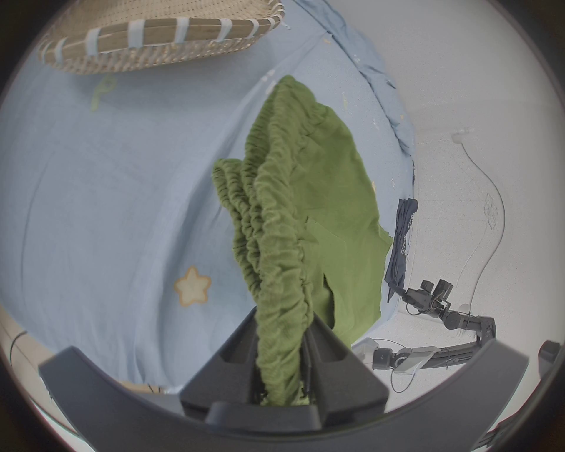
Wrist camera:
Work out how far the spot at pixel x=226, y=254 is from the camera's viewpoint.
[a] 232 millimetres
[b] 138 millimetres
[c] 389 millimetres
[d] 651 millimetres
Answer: b
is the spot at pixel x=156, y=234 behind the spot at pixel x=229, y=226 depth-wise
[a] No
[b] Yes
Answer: a
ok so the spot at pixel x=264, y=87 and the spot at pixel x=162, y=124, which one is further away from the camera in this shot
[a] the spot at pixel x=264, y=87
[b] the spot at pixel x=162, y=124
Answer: a
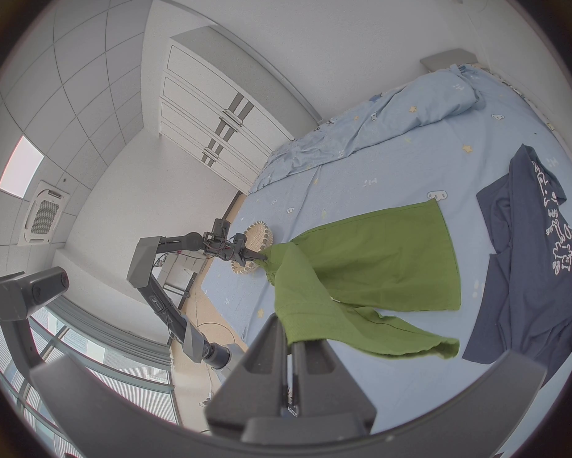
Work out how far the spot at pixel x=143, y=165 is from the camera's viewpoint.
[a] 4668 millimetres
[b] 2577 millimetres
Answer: b
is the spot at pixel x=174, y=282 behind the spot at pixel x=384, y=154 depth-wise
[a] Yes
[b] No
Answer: a
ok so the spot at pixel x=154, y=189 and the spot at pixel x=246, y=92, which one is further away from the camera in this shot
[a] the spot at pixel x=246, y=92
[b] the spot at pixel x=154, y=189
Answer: b
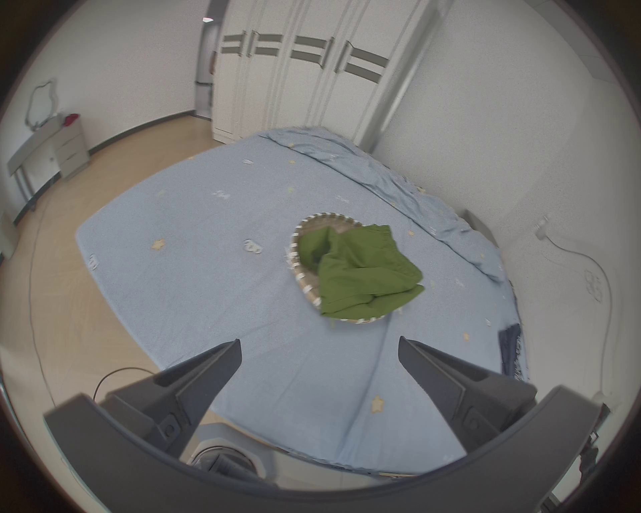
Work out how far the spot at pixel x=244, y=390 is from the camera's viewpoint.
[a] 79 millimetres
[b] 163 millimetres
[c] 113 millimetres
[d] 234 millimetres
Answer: d
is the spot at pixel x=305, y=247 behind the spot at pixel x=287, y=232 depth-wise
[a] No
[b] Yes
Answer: a
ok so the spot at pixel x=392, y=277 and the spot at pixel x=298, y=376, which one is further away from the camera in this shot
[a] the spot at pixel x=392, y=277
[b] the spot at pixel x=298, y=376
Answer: a
